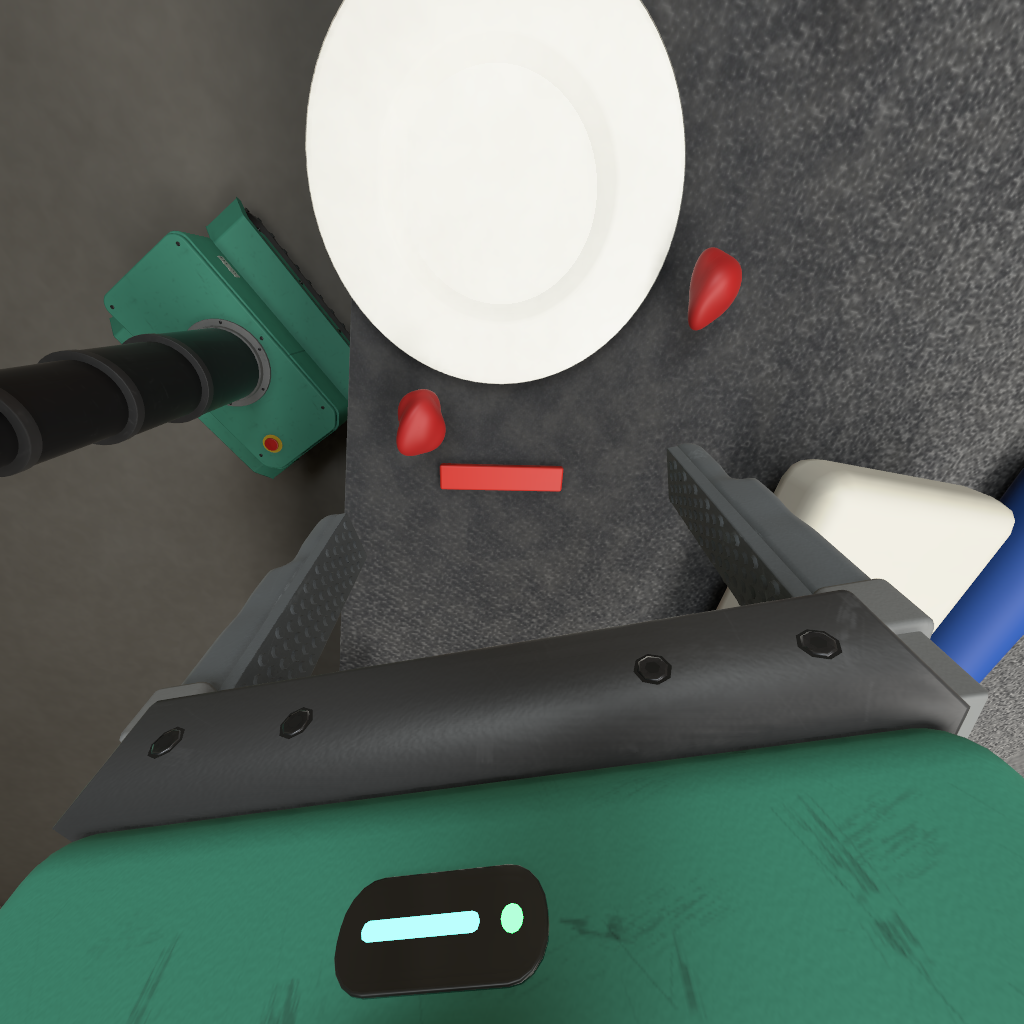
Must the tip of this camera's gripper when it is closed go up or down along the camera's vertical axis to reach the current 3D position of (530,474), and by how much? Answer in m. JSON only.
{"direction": "up", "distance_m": 0.043}

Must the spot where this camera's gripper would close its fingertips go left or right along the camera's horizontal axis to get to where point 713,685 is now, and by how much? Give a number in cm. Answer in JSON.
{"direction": "right", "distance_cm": 2.6}

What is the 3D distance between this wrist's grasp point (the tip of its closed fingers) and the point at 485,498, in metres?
0.40

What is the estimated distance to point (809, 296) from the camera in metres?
0.47

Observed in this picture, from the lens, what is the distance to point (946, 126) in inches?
16.05

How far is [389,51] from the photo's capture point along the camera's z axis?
35.2 cm

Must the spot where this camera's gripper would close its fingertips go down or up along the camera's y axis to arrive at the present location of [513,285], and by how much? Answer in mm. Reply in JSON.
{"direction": "up", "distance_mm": 228}

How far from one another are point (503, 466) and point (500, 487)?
0.03 metres

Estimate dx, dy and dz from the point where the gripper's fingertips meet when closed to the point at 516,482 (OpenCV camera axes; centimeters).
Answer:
(0.7, -3.4, 37.9)

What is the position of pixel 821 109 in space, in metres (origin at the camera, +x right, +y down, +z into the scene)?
(0.283, -0.368, 0.397)

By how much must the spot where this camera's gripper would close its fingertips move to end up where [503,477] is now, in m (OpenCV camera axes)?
(-0.009, -0.040, 0.375)

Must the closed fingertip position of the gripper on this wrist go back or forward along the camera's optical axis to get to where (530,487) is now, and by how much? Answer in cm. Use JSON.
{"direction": "forward", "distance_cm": 38.3}

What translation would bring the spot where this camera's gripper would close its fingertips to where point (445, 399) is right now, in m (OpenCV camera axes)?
(-0.074, -0.125, 0.340)

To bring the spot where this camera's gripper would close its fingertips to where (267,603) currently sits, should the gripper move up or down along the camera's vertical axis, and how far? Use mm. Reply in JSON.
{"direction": "down", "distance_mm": 26}

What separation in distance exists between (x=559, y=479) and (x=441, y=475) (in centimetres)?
14.4

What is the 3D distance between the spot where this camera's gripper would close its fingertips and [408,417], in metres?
0.29

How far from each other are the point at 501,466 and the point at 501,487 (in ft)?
0.09

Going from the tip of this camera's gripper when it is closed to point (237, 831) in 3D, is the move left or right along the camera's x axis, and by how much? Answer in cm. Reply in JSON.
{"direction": "left", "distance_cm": 3.0}

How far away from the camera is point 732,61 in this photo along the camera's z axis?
379 millimetres

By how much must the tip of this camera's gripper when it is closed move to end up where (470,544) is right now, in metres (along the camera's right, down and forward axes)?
(-0.053, 0.046, 0.425)
